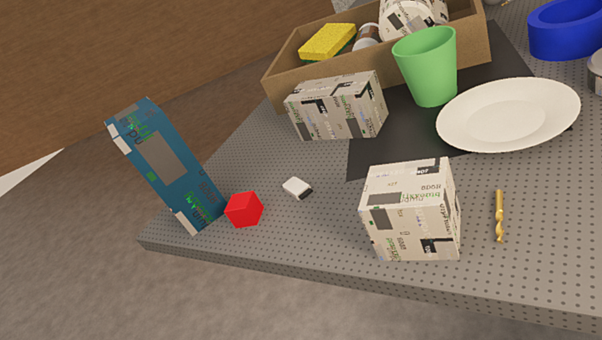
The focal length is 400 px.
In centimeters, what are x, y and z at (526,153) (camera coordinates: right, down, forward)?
(24.6, -1.8, 42.1)

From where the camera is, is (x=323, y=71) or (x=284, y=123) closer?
(x=323, y=71)

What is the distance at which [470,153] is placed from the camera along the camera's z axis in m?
0.459

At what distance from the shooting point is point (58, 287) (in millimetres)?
2236

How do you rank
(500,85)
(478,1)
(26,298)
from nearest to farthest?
(500,85) → (478,1) → (26,298)

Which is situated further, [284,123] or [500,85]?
[284,123]

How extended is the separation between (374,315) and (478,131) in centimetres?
97.2

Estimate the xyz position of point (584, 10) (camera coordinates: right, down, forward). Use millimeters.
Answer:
(403, -227, 547)

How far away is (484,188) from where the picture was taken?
40.8 centimetres

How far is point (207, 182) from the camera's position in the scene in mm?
543

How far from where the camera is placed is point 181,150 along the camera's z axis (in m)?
0.512

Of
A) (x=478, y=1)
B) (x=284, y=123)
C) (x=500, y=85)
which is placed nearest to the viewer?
(x=500, y=85)

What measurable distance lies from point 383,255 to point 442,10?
1.731 feet

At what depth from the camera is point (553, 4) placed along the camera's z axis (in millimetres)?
559

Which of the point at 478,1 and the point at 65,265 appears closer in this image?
the point at 478,1

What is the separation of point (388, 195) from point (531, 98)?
0.270 m

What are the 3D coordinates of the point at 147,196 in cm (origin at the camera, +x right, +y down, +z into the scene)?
(-101.5, 18.0, 267.0)

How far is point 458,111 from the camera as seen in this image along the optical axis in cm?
51.4

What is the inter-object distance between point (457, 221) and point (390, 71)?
0.351 m

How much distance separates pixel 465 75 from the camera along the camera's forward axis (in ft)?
1.963

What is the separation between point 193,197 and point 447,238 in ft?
1.114

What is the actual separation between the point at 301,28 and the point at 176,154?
519 millimetres

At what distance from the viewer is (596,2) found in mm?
526
